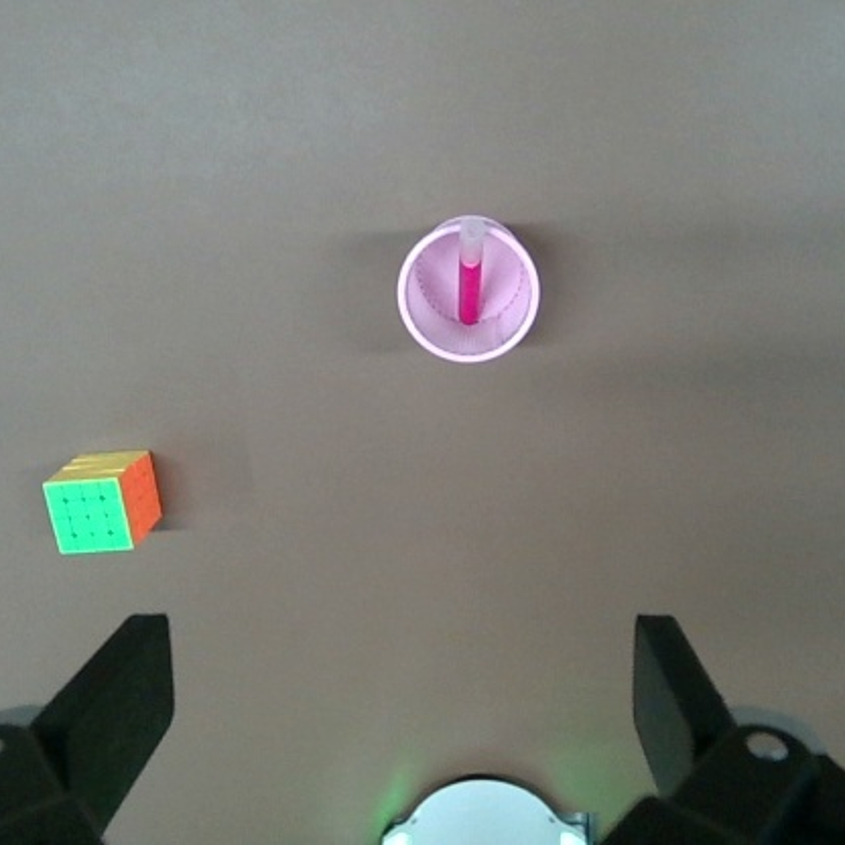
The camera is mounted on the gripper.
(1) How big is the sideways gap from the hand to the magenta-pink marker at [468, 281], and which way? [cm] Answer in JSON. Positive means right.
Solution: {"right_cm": 2.0}
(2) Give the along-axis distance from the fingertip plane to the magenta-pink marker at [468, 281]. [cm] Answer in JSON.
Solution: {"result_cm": 38.5}
